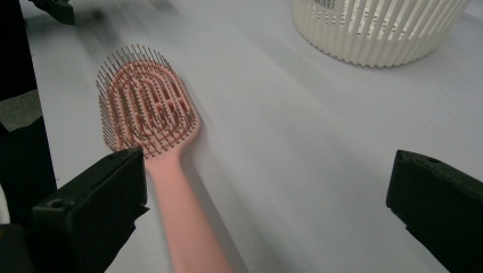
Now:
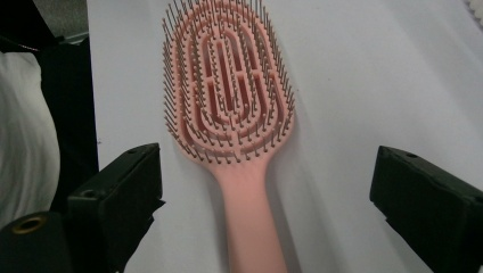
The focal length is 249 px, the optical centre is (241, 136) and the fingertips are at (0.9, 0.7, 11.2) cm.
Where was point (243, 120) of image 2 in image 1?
[161, 130]
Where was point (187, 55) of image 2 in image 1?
[119, 101]
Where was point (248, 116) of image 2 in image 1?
[165, 127]
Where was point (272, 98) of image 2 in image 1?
[182, 112]
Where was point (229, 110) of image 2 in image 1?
[152, 127]
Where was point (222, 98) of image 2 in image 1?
[146, 122]
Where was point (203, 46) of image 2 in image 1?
[129, 93]
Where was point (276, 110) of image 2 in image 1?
[185, 119]
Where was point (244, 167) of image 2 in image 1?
[164, 156]
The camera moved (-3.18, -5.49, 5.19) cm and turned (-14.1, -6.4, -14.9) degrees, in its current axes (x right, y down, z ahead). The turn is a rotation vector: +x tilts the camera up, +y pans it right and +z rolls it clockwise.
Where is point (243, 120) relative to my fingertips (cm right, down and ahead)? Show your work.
In image 1: (161, 130)
Lens distortion: small
Corrected for the turn = (161, 130) rotated by (14.1, 6.4, 14.9) degrees = (200, 51)
Disparity in y = 51 - 120 = -69 px
Pixels from centre = 51 - 136 = -85 px
Depth = (focal length * move down - pixels from centre * move ahead) / disparity = (249 * (-5.49) - (-85) * 5.19) / (-69) = (-1367.01 - (-441.15)) / (-69) = -925.86 / (-69) = 13.4 cm
Right of the camera = (x - centre x) * depth / focal length = (243 - 241) * 13.4 / 249 = 0.1 cm
Down from the camera = (y - centre y) * depth / focal length = (120 - 136) * 13.4 / 249 = -0.9 cm
From the fingertips = (right, down, depth) - fingertips = (0.1, -0.9, 13.4) - (0.9, 0.7, 11.2) = (-0.8, -1.6, 2.2) cm
Between the fingers? no
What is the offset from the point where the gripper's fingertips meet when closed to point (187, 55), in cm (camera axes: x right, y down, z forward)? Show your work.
In image 1: (119, 101)
Lens distortion: small
Corrected for the turn = (119, 101) rotated by (14.1, 6.4, 14.9) degrees = (165, 10)
Disparity in y = 10 - 55 = -45 px
Pixels from centre = 10 - 136 = -126 px
Depth = (focal length * move down - pixels from centre * move ahead) / disparity = (249 * (-5.49) - (-126) * 5.19) / (-45) = (-1367.01 - (-653.94)) / (-45) = -713.07 / (-45) = 15.8 cm
Right of the camera = (x - centre x) * depth / focal length = (187 - 241) * 15.8 / 249 = -3.4 cm
Down from the camera = (y - centre y) * depth / focal length = (55 - 136) * 15.8 / 249 = -5.1 cm
From the fingertips = (right, down, depth) - fingertips = (-3.4, -5.1, 15.8) - (0.9, 0.7, 11.2) = (-4.3, -5.8, 4.6) cm
Between the fingers? no
